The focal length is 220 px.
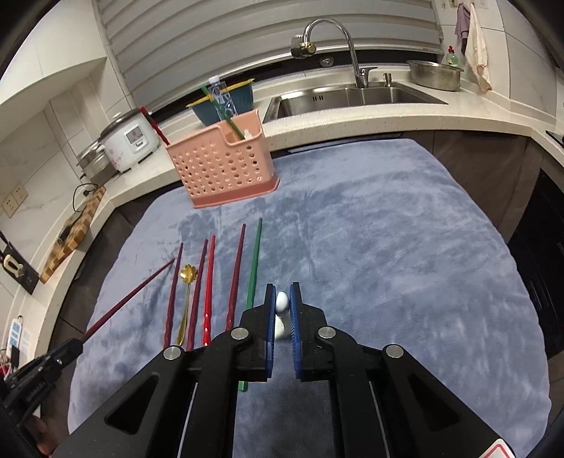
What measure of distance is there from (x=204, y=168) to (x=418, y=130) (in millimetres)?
504

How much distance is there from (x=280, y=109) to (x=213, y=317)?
0.767m

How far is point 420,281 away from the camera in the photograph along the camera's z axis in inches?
7.34

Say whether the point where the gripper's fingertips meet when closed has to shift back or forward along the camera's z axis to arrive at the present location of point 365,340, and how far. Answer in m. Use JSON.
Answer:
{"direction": "forward", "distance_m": 0.041}

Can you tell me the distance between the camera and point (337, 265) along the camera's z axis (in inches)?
9.13

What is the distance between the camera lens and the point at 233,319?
8.82 inches

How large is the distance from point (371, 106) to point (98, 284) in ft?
3.115

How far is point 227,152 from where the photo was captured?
345 mm

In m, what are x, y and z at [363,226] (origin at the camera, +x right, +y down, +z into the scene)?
(0.098, -0.013, 0.256)

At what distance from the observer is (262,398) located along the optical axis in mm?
158

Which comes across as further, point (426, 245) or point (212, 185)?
point (212, 185)

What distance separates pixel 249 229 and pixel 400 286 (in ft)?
0.735

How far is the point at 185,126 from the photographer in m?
0.950

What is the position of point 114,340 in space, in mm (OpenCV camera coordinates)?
(-266, 163, 237)

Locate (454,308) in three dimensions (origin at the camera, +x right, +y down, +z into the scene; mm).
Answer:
(166, 69, 155)

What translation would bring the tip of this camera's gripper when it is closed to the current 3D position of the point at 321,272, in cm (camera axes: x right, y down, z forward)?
(4.0, 0.2, 10.4)

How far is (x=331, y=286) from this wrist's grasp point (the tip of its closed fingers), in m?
0.102

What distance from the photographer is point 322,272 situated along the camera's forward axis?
232mm

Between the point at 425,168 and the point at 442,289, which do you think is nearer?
the point at 442,289

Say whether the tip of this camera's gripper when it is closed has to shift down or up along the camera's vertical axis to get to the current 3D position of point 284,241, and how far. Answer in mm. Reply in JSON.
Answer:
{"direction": "up", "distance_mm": 31}

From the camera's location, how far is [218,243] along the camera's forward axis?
0.324m

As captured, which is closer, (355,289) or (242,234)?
(355,289)

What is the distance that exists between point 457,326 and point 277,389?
0.581 feet

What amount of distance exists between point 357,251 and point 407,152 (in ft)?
0.901

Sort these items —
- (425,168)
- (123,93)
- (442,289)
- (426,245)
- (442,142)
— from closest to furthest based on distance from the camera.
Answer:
(442,289) < (426,245) < (425,168) < (442,142) < (123,93)

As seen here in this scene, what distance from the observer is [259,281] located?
0.830ft

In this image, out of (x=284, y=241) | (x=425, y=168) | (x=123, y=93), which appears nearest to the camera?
(x=284, y=241)
